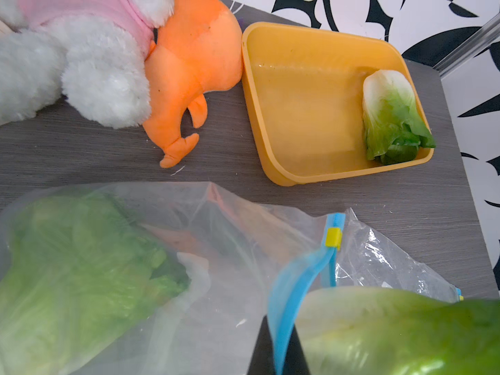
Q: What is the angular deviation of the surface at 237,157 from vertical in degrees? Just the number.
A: 90
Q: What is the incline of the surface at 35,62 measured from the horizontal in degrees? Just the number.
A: 40
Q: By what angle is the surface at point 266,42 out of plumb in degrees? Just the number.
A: 9
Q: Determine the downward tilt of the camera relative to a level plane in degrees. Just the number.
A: 66
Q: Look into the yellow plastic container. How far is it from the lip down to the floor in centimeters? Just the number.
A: 6.3
